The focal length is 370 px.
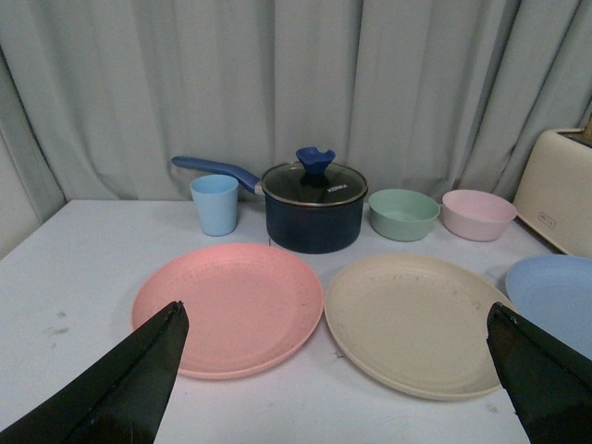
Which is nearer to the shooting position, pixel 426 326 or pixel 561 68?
pixel 426 326

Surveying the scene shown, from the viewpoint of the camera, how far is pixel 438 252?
0.582 metres

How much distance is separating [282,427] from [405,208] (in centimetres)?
45.4

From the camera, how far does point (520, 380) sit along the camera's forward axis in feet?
0.282

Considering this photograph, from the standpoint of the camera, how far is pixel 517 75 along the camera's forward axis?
57.2 cm

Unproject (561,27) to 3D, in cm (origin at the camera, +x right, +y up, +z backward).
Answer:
(38.8, 29.1, -53.4)

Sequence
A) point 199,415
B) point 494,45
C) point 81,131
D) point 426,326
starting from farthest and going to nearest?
point 81,131 > point 494,45 > point 426,326 > point 199,415

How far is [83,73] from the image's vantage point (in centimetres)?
56.8

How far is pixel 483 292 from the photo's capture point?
0.463 metres

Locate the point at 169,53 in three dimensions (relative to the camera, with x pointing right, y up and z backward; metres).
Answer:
(-0.190, 0.263, -0.553)

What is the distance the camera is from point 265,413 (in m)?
0.345

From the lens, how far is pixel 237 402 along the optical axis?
1.164ft

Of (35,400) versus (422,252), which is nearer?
(35,400)

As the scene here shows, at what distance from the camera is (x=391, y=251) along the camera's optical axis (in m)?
0.584

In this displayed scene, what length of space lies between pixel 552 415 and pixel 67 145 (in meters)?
0.733

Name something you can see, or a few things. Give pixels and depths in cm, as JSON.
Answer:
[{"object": "pink plate", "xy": [229, 305], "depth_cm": 46.6}]

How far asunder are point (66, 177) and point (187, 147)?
24.2cm
